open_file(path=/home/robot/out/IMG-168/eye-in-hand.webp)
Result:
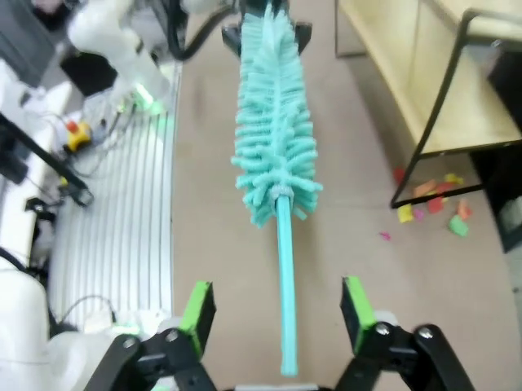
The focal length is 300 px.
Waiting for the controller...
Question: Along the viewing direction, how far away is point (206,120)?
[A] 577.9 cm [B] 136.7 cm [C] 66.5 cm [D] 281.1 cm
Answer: [C]

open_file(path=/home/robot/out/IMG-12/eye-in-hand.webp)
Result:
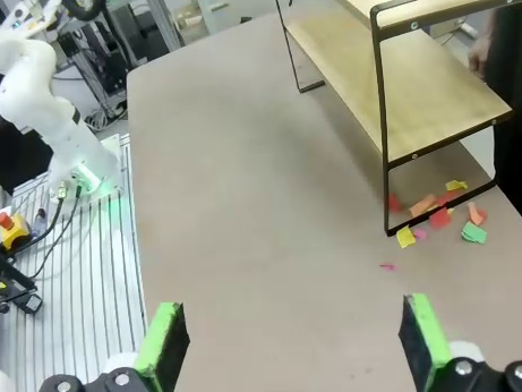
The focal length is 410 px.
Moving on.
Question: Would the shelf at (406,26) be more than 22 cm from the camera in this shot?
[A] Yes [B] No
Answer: [A]

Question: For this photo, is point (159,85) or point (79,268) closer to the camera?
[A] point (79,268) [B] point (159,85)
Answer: [A]

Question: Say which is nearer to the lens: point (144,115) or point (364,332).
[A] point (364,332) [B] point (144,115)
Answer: [A]

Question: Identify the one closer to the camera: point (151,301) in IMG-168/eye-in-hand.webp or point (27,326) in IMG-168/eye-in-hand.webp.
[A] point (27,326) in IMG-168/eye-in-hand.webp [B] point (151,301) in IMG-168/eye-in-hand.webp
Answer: [A]

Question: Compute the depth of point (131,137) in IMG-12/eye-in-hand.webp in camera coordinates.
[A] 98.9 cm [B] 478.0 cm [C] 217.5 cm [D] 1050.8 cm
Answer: [A]

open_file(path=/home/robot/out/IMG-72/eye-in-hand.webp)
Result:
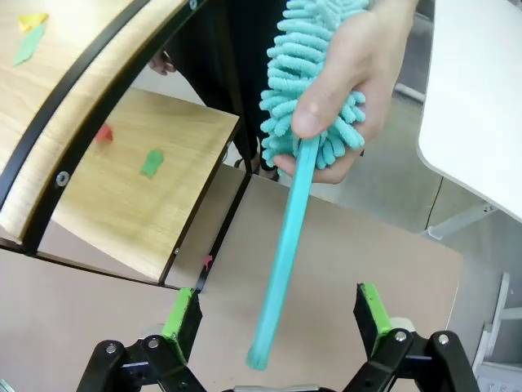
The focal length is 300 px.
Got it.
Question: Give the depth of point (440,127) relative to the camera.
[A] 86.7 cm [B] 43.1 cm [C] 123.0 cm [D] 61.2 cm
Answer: [B]

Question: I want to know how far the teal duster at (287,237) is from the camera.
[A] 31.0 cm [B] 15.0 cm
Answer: [B]

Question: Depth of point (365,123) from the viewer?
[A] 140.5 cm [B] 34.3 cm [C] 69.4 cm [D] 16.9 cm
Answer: [D]

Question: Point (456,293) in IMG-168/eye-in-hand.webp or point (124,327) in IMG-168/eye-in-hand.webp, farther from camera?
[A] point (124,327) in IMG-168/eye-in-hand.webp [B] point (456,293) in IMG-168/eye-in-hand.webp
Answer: [A]

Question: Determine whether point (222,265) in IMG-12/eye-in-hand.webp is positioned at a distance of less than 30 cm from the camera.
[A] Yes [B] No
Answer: [B]

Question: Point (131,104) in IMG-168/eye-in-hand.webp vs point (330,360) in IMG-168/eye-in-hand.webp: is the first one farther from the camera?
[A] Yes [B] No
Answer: [A]

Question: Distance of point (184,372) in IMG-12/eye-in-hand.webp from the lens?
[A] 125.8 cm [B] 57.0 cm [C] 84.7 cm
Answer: [B]

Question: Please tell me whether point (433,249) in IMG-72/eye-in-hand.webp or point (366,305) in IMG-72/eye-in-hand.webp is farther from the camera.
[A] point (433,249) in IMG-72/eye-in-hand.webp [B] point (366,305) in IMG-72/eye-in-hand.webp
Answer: [A]

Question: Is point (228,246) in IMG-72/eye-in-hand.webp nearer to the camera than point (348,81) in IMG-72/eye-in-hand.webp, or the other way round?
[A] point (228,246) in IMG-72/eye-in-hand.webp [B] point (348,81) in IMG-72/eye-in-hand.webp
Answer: [B]

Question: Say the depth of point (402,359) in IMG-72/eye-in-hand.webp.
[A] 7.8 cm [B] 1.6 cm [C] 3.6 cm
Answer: [A]

